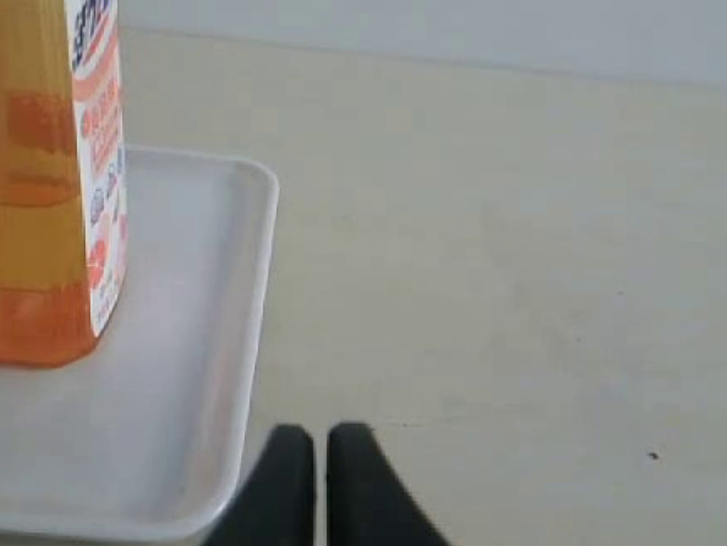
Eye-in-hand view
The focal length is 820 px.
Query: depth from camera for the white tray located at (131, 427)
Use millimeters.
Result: ~334 millimeters
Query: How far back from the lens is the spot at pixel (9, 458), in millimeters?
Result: ~315 millimeters
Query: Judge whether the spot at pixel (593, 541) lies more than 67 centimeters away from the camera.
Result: no
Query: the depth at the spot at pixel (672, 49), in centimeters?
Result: ~66.7 centimeters
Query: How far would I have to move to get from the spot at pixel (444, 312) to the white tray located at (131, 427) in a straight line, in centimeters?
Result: ~16.6 centimeters
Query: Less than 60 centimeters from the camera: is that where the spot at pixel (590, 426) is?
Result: yes
